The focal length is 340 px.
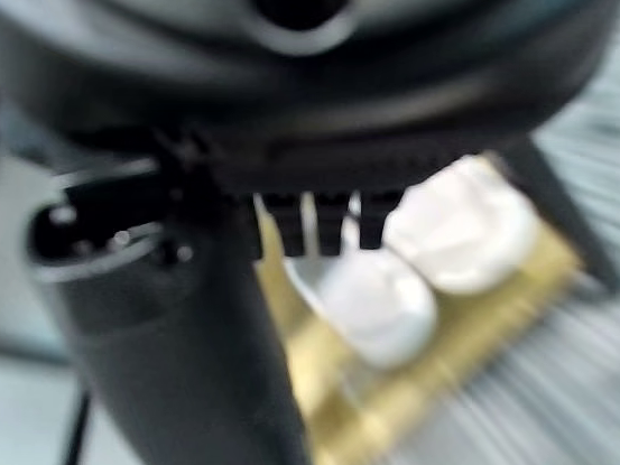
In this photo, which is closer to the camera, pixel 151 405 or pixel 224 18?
pixel 224 18

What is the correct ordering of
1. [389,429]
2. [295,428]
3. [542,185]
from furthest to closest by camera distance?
[389,429] > [542,185] > [295,428]

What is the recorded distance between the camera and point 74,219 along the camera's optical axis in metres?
0.066

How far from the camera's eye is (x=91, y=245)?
6.7cm

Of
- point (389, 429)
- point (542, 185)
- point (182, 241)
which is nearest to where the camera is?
point (182, 241)

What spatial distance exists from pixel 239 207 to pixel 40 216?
0.123 feet

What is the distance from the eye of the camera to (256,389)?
0.082 m

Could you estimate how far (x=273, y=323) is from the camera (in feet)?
0.313

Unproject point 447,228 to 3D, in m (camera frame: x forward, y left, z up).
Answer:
(0.284, -0.118, 0.004)

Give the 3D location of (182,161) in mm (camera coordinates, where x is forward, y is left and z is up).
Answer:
(62, 23, 12)

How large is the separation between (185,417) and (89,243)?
43 millimetres

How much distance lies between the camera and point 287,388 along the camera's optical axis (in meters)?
0.098

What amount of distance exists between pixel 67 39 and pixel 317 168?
0.121 ft

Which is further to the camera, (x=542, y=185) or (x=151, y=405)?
(x=542, y=185)

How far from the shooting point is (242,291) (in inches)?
3.05

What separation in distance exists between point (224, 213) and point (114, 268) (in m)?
0.025

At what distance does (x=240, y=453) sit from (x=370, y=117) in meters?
0.086

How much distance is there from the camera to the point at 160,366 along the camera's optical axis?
6.8cm

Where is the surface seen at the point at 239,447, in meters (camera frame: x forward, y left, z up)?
(0.084, 0.018, -0.055)

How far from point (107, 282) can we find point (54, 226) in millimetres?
19

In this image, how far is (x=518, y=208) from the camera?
9.82 inches

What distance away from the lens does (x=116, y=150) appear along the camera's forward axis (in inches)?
2.35
